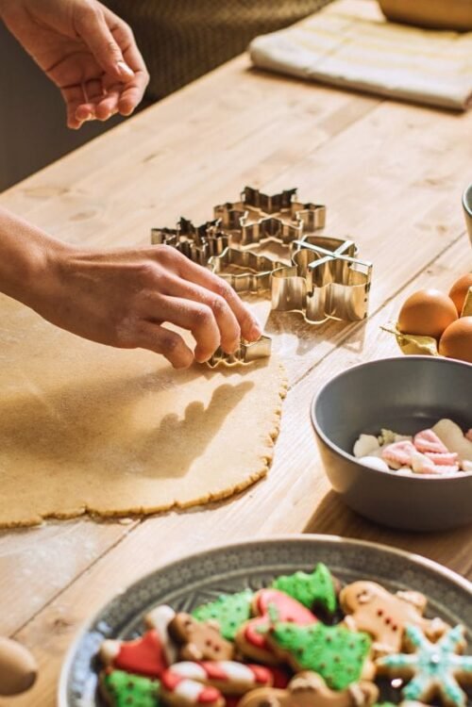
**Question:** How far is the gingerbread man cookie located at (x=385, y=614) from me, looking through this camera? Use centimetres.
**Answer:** Looks like 92.7cm.

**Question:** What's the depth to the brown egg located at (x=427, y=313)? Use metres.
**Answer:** The depth is 1.213m.

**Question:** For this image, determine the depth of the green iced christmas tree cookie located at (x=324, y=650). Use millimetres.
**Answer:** Approximately 880mm.

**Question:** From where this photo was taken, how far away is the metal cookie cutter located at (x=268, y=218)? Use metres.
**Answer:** About 1.456m.

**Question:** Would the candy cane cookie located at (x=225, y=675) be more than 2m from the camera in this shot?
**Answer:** no

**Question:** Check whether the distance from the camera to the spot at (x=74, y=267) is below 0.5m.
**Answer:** no

